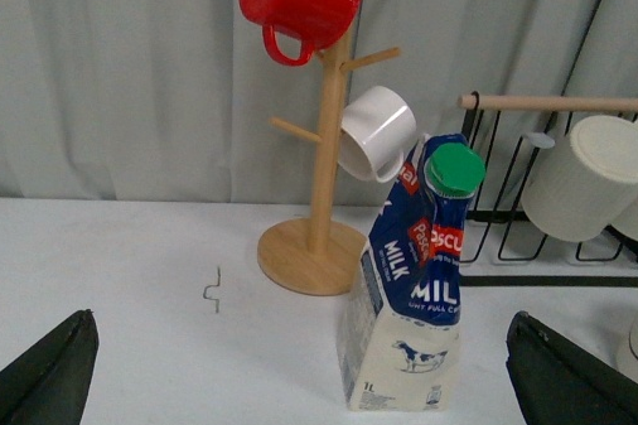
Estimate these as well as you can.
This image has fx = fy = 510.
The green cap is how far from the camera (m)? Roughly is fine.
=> about 0.28 m
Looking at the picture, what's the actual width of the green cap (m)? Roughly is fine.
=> about 0.03 m
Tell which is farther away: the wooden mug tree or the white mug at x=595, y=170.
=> the wooden mug tree
